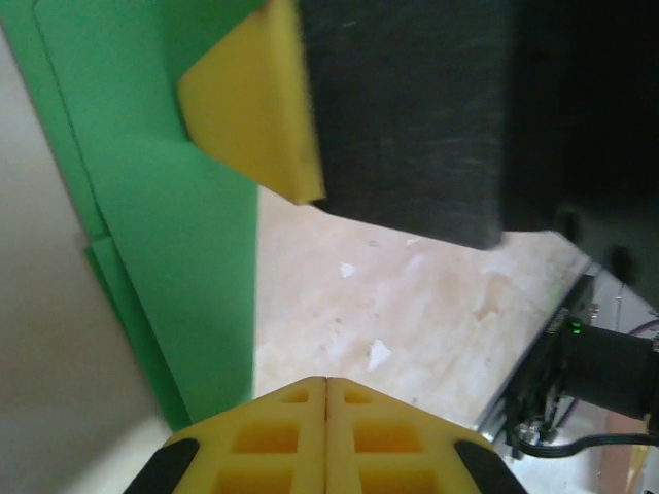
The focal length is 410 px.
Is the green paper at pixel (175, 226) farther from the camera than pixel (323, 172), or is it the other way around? the green paper at pixel (175, 226)
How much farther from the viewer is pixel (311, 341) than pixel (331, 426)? 6.3 centimeters
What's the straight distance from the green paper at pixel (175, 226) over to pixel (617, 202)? 8.6 centimeters
